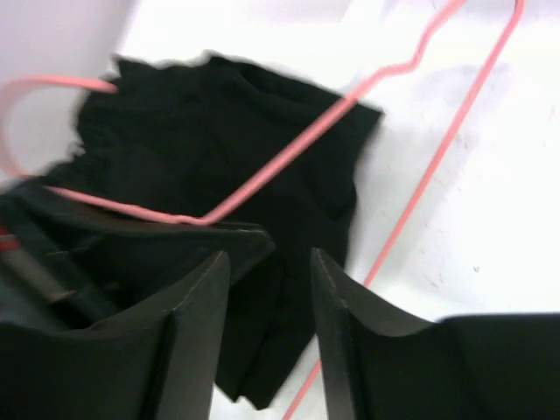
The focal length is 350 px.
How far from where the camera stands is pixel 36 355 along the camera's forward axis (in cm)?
3.7

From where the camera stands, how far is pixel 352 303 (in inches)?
3.40

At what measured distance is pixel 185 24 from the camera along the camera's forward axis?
1.652ft

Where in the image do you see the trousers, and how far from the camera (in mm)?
[255, 149], 266 mm

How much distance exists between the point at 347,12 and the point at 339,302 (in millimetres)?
331

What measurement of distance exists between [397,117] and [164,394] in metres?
0.267

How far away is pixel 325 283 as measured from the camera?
103 mm

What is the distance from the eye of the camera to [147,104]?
1.271 ft

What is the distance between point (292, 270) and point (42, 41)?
0.638 metres

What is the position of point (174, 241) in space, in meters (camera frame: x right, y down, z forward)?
(-0.052, 0.014, 0.168)

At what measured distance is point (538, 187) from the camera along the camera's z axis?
214mm

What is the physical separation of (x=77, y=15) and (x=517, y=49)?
70.7 centimetres

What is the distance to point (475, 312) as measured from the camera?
21.9 cm

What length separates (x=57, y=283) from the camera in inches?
5.48

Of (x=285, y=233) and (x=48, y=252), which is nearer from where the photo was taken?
(x=48, y=252)

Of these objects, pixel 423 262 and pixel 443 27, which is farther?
pixel 443 27

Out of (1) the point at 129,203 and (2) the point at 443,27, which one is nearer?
(2) the point at 443,27

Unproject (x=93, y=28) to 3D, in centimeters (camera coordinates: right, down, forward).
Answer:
(-35.8, -35.0, 64.9)
